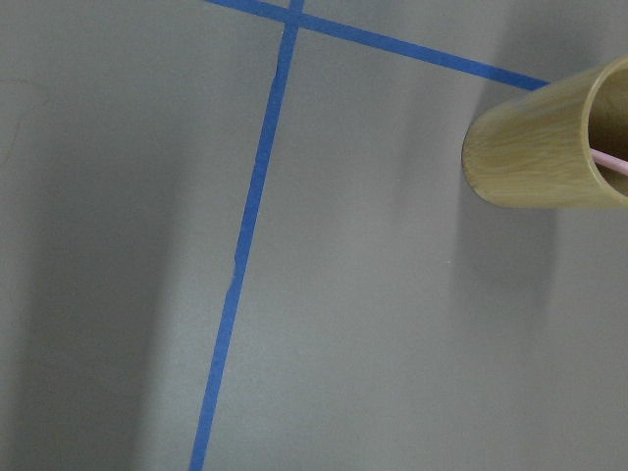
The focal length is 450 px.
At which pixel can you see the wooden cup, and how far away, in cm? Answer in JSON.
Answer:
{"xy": [549, 136], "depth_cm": 25.2}

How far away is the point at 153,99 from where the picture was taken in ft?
1.06

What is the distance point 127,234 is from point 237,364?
0.13 meters

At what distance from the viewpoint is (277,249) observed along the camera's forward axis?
34.2cm

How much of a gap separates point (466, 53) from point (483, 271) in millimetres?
170

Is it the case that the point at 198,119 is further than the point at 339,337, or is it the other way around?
the point at 339,337

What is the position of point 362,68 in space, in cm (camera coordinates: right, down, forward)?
(3.5, -12.4, 33.9)

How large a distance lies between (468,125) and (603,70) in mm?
125

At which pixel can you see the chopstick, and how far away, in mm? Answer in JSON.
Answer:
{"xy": [609, 159], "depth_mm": 270}

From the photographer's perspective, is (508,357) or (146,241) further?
(508,357)

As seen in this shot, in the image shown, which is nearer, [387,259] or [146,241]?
[146,241]

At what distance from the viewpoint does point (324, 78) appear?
337 mm

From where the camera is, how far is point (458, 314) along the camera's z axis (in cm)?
36.4

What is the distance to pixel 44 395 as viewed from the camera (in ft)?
1.07

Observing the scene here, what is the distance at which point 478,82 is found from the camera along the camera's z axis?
1.153 feet

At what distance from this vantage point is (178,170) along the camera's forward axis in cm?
32.8

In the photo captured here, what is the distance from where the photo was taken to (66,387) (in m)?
0.33

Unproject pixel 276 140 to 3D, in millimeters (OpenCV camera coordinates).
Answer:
(-29, -69, 336)

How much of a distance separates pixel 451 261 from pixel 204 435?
233 millimetres
